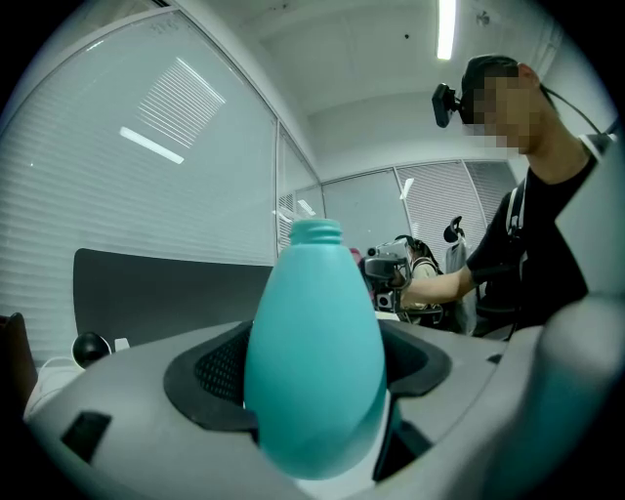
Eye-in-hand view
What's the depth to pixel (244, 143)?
The camera's distance to pixel (244, 143) comes out to 72.4 centimetres.
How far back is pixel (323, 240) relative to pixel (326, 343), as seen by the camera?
From the viewpoint, pixel (323, 240) is farther than pixel (326, 343) by approximately 2.3 centimetres.
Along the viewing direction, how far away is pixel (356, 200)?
Pixel (356, 200) is at a depth of 201.2 centimetres.
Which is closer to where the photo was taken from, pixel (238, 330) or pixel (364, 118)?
Looking at pixel (238, 330) and pixel (364, 118), what sits nearer the lens is pixel (238, 330).
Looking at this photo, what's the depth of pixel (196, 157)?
Pixel (196, 157) appears at a camera distance of 44.5 centimetres.
